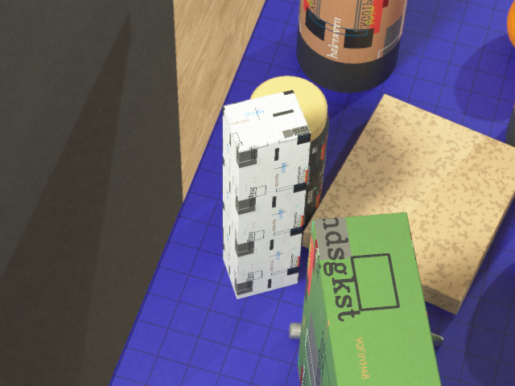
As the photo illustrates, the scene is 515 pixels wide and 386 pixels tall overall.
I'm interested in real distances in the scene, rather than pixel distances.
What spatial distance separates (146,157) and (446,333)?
28.09 inches

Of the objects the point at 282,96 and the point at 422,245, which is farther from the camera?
the point at 422,245

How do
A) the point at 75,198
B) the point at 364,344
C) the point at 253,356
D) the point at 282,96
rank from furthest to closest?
the point at 75,198 → the point at 253,356 → the point at 282,96 → the point at 364,344

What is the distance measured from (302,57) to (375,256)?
14.21 inches

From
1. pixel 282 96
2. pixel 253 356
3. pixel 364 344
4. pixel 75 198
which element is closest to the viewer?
pixel 364 344

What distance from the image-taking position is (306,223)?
1061mm

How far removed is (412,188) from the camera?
1054mm

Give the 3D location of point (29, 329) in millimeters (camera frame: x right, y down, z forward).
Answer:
(-231, 138, 1355)

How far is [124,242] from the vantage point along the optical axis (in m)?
1.654

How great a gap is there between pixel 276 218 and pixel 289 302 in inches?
4.14

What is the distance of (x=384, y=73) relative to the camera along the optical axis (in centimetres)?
112.9

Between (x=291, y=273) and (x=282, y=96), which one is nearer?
(x=282, y=96)

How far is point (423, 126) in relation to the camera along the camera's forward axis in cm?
108.8

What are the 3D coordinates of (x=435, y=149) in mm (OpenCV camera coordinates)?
(143, -35, 1075)

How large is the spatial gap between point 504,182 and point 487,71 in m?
0.133

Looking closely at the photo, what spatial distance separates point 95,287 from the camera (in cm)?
157.2

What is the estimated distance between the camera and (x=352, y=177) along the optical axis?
3.474 feet

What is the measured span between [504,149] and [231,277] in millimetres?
247

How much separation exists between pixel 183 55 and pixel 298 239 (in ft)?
4.612

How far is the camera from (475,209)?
1044 mm

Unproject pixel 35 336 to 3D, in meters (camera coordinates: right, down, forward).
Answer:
(-0.230, 0.149, 1.385)

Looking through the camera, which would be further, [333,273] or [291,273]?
[291,273]

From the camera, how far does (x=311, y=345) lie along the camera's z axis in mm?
887
